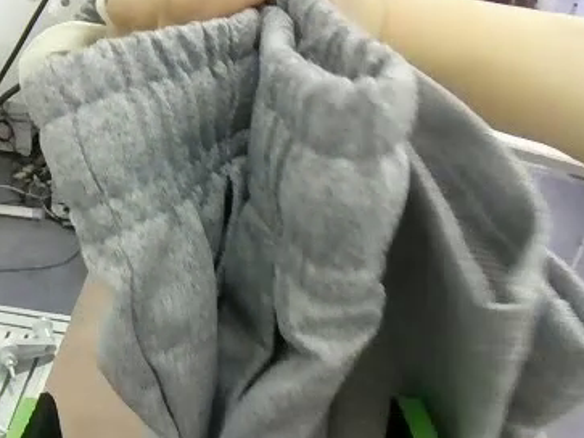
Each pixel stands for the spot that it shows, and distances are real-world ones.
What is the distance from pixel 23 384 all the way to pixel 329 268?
0.747 meters

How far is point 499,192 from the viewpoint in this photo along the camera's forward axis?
112 mm

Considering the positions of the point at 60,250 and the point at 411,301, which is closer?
the point at 411,301

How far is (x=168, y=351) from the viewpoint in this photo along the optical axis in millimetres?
119

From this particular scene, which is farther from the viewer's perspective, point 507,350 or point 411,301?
point 411,301

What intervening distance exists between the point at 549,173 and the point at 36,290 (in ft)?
12.986

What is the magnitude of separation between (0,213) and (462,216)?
9.032ft

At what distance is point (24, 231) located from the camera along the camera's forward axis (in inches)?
95.12

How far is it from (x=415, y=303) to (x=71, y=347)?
58.1cm

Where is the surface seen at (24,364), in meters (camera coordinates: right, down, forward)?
(-0.374, 0.205, 0.746)

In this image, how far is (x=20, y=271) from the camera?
217.1 cm

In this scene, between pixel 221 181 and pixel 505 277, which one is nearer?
pixel 505 277

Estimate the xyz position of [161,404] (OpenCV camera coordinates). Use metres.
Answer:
(-0.027, 0.040, 0.119)

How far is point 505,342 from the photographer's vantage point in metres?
0.099

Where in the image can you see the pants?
[256, 330]

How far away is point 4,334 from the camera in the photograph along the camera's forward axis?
31.01 inches

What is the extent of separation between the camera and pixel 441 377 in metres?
0.113

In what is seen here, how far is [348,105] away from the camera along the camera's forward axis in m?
0.094
